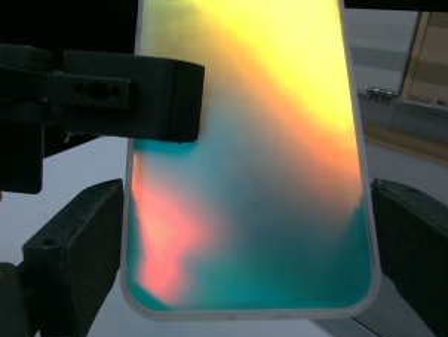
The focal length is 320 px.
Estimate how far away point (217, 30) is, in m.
0.106
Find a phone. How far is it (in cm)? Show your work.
Position in the image: (251, 242)
Edges: (128, 160), (364, 160)
Size in the image = 364 - 128 = 236 px
Physical size ≈ 6.7 cm
Depth = focal length × physical size / size in the image = 320 × 6.7 / 236 = 9.1 cm
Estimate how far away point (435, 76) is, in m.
1.220
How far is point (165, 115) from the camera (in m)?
0.094
